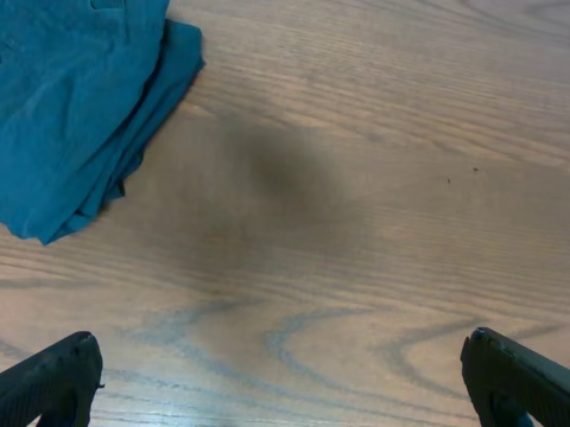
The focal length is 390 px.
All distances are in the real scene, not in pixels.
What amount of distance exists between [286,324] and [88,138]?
23.5cm

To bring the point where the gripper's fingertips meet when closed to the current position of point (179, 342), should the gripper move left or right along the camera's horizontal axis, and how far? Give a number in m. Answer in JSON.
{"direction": "left", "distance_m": 0.088}

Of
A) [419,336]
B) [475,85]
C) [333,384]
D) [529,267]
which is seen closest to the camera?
[333,384]

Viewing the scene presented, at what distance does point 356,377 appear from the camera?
1.107ft

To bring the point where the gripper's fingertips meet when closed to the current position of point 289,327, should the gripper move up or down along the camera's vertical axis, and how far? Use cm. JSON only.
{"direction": "down", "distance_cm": 6.8}

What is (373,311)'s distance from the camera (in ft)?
1.178

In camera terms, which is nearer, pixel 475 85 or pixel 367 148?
pixel 367 148

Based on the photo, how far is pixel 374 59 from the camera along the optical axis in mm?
459

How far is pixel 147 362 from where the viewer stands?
31.7cm

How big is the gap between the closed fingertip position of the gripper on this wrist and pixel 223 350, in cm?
25.4

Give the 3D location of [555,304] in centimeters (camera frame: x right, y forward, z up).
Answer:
(27.4, 38.9, -9.2)

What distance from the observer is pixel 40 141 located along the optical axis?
317mm

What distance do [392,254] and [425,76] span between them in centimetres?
23.0

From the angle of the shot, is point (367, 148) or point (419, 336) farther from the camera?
point (367, 148)

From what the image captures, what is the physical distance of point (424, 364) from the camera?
350 mm

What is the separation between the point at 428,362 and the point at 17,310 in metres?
0.359

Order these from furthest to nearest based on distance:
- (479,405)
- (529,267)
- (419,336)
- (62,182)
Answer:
1. (529,267)
2. (419,336)
3. (62,182)
4. (479,405)

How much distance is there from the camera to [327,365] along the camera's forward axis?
33.7 centimetres

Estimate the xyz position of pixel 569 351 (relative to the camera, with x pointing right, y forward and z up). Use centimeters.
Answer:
(27.8, 37.4, -13.5)

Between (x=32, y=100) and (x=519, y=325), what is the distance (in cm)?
49.7

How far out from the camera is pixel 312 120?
419 millimetres

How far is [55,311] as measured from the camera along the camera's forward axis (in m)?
0.319

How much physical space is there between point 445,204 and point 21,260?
1.339 ft

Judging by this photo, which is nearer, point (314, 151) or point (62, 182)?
point (62, 182)

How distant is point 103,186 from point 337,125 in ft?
0.799

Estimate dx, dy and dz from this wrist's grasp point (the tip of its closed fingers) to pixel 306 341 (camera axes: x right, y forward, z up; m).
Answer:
(0.021, 0.246, -0.079)

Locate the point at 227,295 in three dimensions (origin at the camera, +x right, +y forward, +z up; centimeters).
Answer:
(-5.1, 34.5, -7.4)
